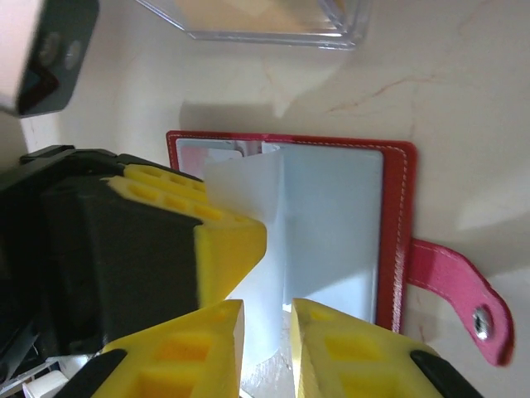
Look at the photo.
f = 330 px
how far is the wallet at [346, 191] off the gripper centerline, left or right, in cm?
Best guess: 3.4 centimetres right.
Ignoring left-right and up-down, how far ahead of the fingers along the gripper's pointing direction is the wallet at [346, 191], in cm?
Close to 6.1 centimetres.
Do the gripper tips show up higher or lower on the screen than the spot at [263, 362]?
The gripper tips are higher in the shot.
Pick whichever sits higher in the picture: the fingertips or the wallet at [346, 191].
In the picture, the wallet at [346, 191] appears higher than the fingertips.
